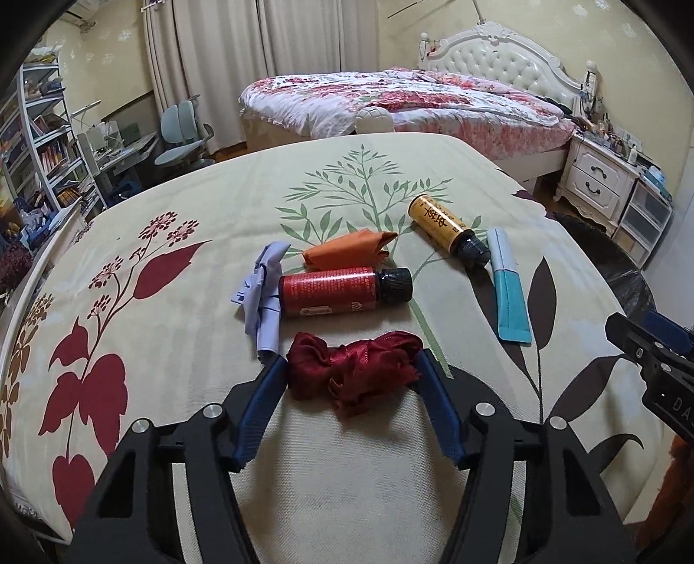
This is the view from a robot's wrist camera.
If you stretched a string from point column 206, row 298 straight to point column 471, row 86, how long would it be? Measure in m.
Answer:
1.98 metres
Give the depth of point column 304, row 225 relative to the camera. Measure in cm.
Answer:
21 centimetres
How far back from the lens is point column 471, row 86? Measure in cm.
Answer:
124 centimetres
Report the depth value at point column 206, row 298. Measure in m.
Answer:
0.17 metres
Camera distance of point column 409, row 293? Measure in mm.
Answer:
143 millimetres
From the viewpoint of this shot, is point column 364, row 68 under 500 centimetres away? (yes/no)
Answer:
Yes
